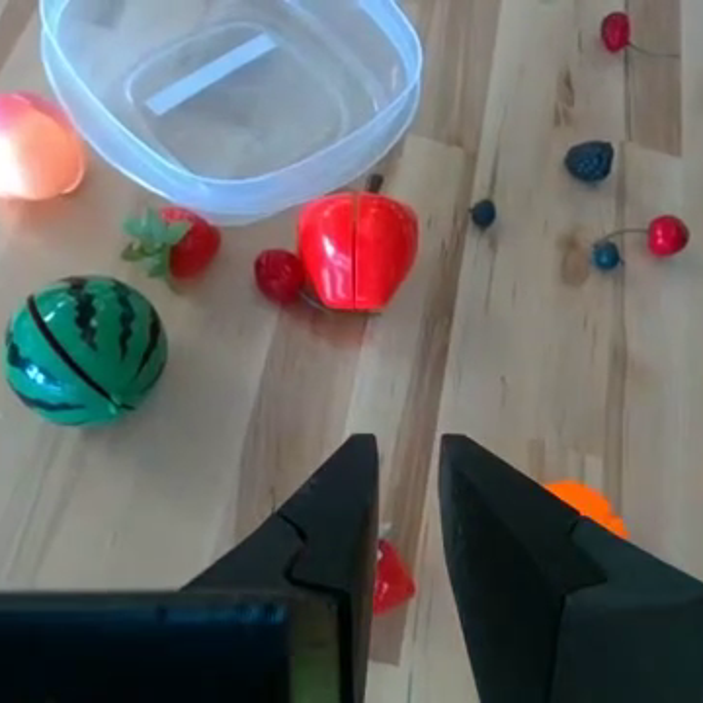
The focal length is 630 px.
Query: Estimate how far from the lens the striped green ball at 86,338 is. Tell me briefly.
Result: Approximately 235 millimeters.
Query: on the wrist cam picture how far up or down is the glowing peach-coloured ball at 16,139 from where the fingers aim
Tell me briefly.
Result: Roughly 51 millimeters up.
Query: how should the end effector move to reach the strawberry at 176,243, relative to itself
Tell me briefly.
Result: Estimate: 96 millimeters to the left, 6 millimeters up and 192 millimeters forward.
